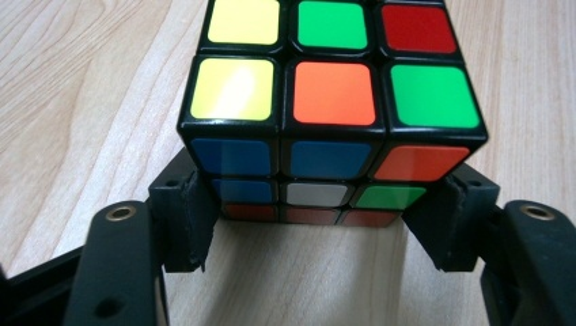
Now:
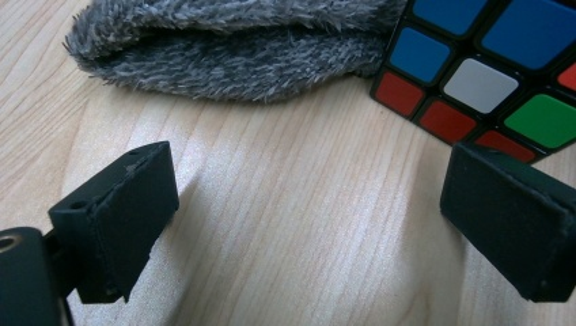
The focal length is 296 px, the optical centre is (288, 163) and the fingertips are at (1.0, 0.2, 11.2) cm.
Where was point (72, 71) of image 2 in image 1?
[75, 38]
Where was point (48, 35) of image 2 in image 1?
[52, 11]
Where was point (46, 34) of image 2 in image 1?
[51, 10]
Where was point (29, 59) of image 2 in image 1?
[36, 29]
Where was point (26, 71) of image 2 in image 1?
[34, 38]
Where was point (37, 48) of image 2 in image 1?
[43, 20]
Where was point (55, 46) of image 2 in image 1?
[59, 19]
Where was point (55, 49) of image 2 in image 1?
[59, 21]
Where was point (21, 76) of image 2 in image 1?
[29, 43]
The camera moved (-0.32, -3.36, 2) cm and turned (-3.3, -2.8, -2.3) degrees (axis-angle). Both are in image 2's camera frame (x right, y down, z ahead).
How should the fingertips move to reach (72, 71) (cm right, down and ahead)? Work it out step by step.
Match in image 1: (75, 38)
Lens distortion: small
Corrected for the turn = (75, 38) rotated by (3.3, 2.8, 2.3) degrees = (96, 14)
Shift in y = 14 - 71 = -57 px
Pixels from centre = 14 - 163 = -149 px
Depth = (focal length * move down - pixels from centre * move ahead) / shift = (296 * (-3.36) - (-149) * 2) / (-57) = (-994.56 - (-298)) / (-57) = -696.56 / (-57) = 12.2 cm
Right of the camera = (x - centre x) * depth / focal length = (72 - 288) * 12.2 / 296 = -8.9 cm
Down from the camera = (y - centre y) * depth / focal length = (71 - 163) * 12.2 / 296 = -3.8 cm
Offset = (right, down, depth) - fingertips = (-8.9, -3.8, 12.2) - (1.0, 0.2, 11.2) = (-9.9, -4.0, 1.0) cm
Between the fingers? no
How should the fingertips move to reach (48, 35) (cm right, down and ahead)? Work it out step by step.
Match in image 1: (52, 11)
Lens distortion: small
Corrected for the turn = (52, 11) rotated by (3.3, 2.8, 2.3) degrees = (74, -14)
Shift in y = -14 - 35 = -49 px
Pixels from centre = -14 - 163 = -177 px
Depth = (focal length * move down - pixels from centre * move ahead) / shift = (296 * (-3.36) - (-177) * 2) / (-49) = (-994.56 - (-354)) / (-49) = -640.56 / (-49) = 13.1 cm
Right of the camera = (x - centre x) * depth / focal length = (48 - 288) * 13.1 / 296 = -10.6 cm
Down from the camera = (y - centre y) * depth / focal length = (35 - 163) * 13.1 / 296 = -5.7 cm
Offset = (right, down, depth) - fingertips = (-10.6, -5.7, 13.1) - (1.0, 0.2, 11.2) = (-11.6, -5.9, 1.9) cm
Between the fingers? no
